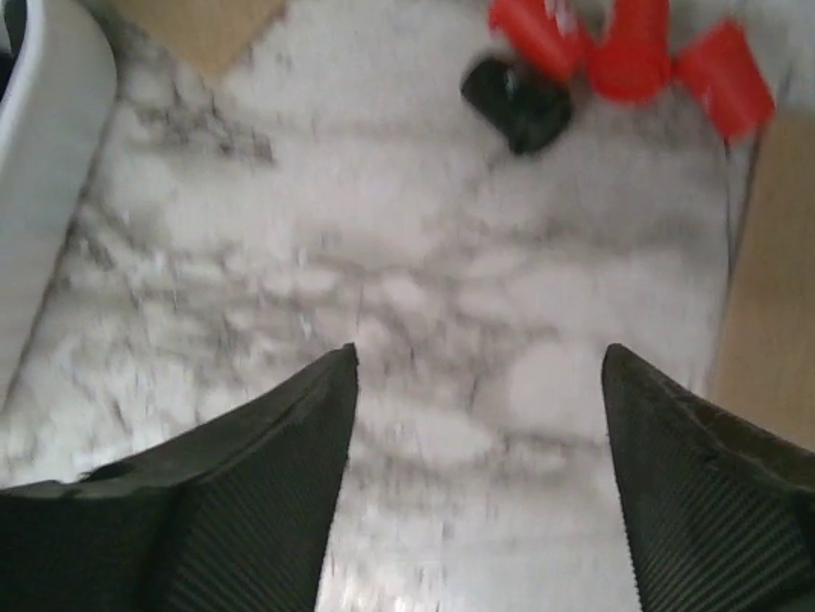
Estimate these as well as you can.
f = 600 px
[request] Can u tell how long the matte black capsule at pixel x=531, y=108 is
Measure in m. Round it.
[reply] 0.05
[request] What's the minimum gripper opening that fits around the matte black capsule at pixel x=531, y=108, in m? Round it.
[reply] 0.03
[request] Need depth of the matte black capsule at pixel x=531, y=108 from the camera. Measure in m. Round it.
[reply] 0.24
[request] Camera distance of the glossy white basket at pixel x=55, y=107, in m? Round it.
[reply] 0.23
